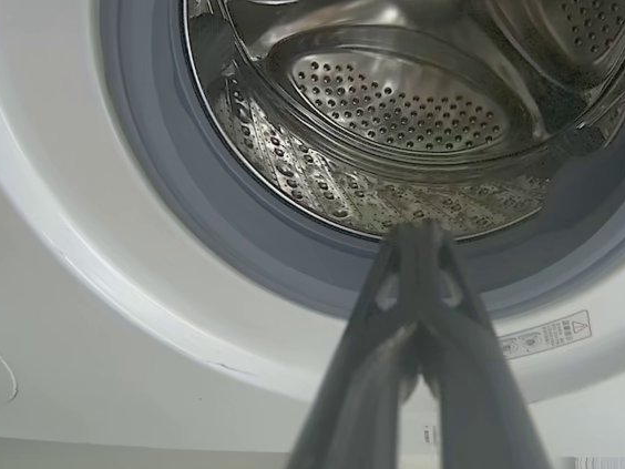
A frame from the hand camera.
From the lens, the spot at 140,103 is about 34 cm away.
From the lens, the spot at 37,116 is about 37 cm away.
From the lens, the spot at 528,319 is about 37 cm away.
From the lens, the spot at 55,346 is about 47 cm away.
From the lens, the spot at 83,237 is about 41 cm away.
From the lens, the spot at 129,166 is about 37 cm away.
